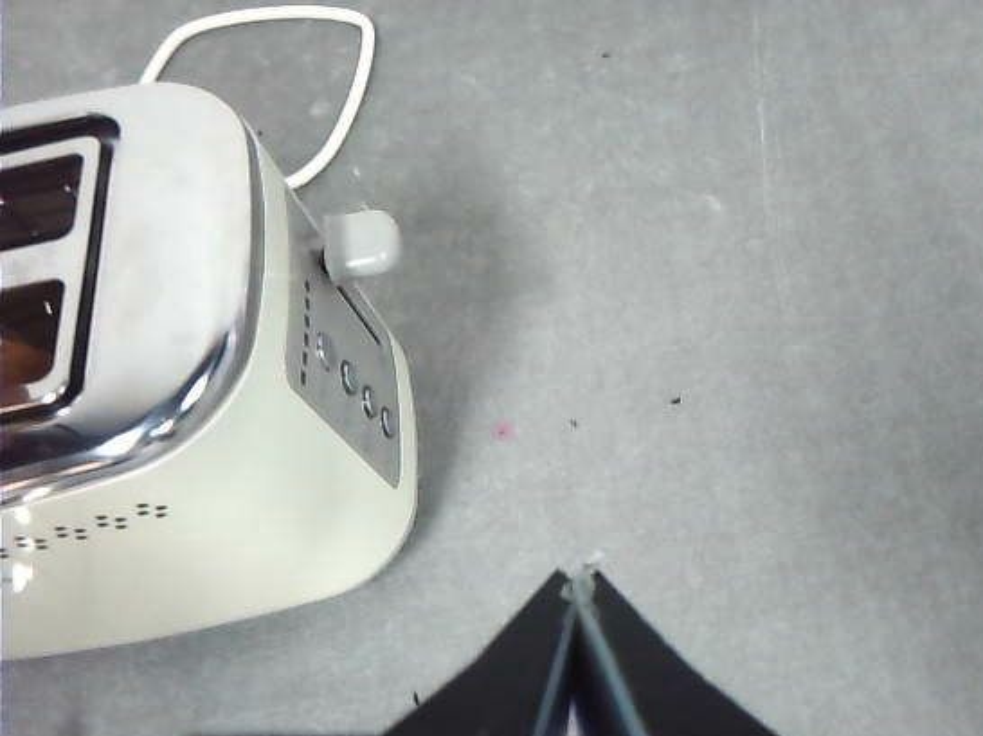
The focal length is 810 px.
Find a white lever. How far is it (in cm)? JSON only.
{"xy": [360, 242], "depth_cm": 30.2}
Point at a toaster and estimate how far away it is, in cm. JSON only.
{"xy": [197, 452], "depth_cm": 23.9}
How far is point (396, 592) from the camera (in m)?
0.384
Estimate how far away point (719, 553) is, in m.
0.373
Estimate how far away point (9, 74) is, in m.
0.575
